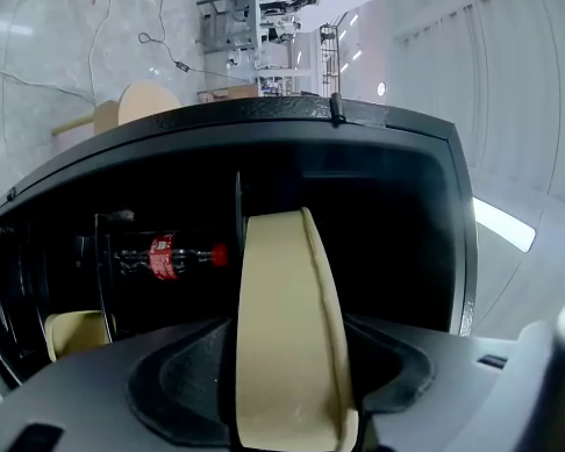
Q1. i need the depth for the container located at 285,329
Report lengths in inches. Tell me briefly.
A1. Looks like 2.8 in.

Q2. Quick one: depth of pixel 401,94, in inches? Tell me briefly.
A2. Depth: 76.2 in.

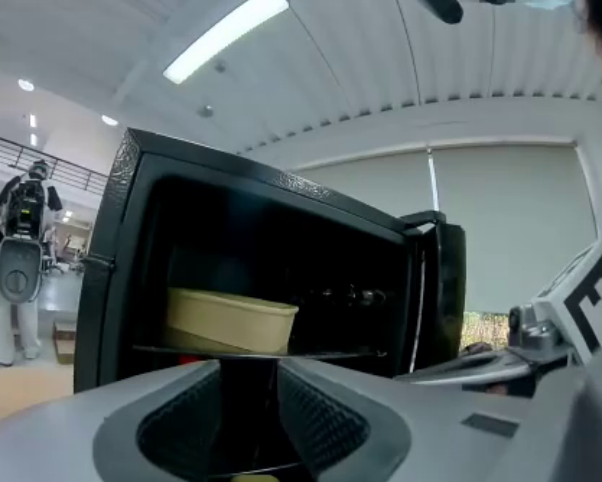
Q3. i need the depth for pixel 233,124
Report lengths in inches. Tell me briefly.
A3. Looks like 101.2 in.

Q4. Quick one: depth of the fridge located at 269,209, in inches? Tell me briefly.
A4. Depth: 7.8 in.

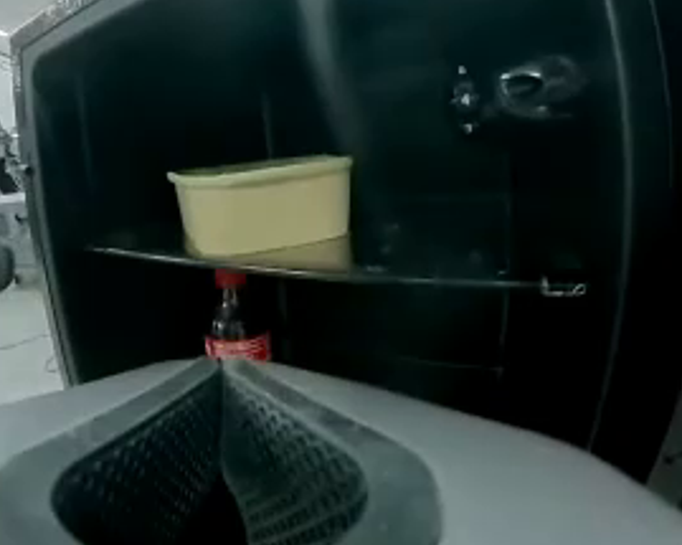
Q5. i need the depth for the cola bottle located at 226,328
Report lengths in inches. Tell me briefly.
A5. Looks like 12.5 in.

Q6. Quick one: depth of pixel 214,135, in inches? Tell me briefly.
A6. Depth: 14.0 in.

